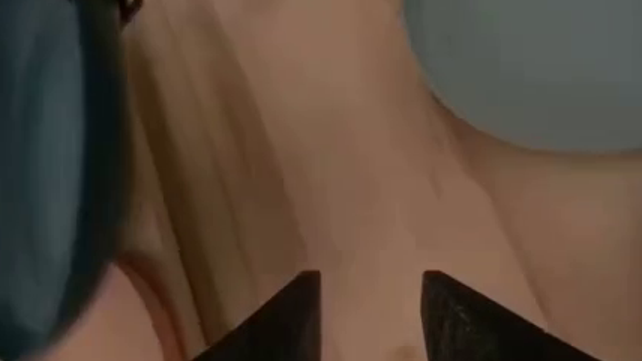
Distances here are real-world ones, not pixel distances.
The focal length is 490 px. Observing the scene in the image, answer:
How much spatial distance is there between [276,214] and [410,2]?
0.146 meters

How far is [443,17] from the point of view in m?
0.261

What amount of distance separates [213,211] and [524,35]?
0.221 metres

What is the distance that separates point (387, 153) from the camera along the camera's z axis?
0.272 metres

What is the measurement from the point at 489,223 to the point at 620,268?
2.33 inches

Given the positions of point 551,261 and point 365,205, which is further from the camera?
point 365,205

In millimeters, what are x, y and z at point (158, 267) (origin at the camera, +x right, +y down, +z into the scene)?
(-103, 55, 307)

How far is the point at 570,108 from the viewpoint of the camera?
0.223 m

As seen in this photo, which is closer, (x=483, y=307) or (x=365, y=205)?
(x=483, y=307)

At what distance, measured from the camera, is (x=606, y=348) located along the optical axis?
7.90 inches

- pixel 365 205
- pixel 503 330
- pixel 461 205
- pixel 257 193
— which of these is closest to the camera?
pixel 503 330

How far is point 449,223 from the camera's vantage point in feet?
0.810

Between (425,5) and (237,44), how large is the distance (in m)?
0.141

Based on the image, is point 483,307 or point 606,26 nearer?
point 483,307

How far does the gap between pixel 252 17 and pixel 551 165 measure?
22.2cm

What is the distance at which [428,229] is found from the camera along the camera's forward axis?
25.3 centimetres

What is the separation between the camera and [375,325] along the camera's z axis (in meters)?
0.260

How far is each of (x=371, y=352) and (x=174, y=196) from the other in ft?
0.622

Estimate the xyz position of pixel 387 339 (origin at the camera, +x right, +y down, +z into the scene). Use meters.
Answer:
(0.036, 0.086, 0.255)

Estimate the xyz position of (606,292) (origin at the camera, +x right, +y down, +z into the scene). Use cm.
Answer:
(12.5, 4.9, 20.4)

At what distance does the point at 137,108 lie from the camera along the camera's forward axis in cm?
40.1

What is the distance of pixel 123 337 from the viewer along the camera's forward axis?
307 millimetres

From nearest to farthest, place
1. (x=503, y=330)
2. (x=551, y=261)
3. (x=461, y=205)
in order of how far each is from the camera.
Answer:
(x=503, y=330), (x=551, y=261), (x=461, y=205)
